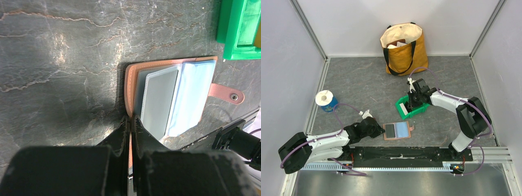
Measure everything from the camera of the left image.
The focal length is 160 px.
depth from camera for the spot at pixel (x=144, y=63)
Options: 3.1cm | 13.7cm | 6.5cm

13.7cm

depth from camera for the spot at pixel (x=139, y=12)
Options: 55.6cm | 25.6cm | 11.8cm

11.8cm

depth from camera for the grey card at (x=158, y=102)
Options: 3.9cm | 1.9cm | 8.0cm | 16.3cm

16.3cm

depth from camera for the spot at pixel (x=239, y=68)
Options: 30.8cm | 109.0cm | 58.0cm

30.8cm

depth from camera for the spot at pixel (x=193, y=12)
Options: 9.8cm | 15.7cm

15.7cm

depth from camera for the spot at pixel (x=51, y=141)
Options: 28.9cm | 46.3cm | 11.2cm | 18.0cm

11.2cm

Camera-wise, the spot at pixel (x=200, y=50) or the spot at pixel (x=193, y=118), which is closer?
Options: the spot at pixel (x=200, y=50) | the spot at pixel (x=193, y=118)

the spot at pixel (x=200, y=50)

